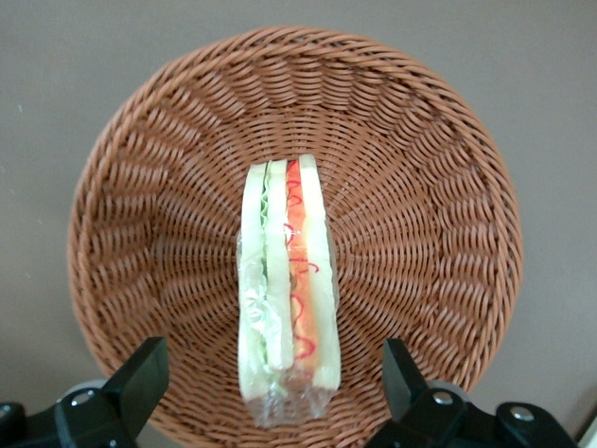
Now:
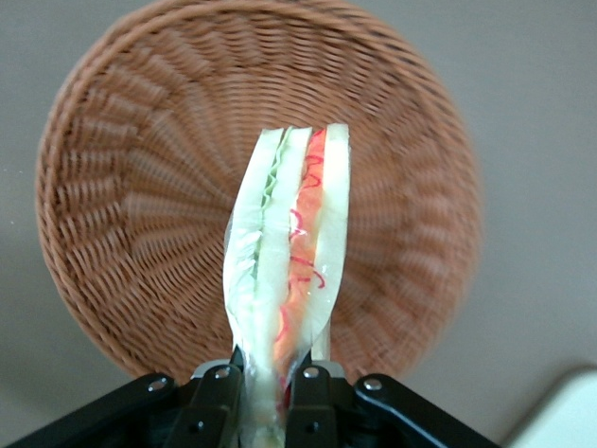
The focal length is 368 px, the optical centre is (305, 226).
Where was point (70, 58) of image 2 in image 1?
[96, 106]
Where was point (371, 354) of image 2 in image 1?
hidden
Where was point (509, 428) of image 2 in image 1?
out of view
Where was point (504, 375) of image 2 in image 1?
[544, 397]
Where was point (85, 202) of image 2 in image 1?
[117, 249]
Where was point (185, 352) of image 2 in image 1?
[224, 403]
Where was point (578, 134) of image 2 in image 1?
[586, 157]
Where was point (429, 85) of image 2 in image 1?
[462, 117]
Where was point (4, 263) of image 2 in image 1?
[17, 322]
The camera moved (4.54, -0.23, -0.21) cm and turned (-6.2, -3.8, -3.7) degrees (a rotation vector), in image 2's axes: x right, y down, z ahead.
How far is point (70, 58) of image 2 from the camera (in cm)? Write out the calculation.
In image 1: (96, 106)
Lens distortion: small
Corrected for the turn = (96, 106) rotated by (6.2, 3.8, 3.7) degrees = (128, 52)
Parallax in x = 128 − 70 = 58 px
Pixels from centre = 128 − 305 = -177 px
Depth = (focal length × move right − pixels from centre × move ahead) ÷ parallax = (368 × 4.54 − (-177) × (-0.21)) ÷ 58 = (1670.72 − 37.17) ÷ 58 = 1633.55 ÷ 58 = 28.2 cm
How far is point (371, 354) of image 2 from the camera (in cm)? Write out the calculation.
In image 1: hidden, so can't triangulate
Estimated depth ≈ 27.2 cm
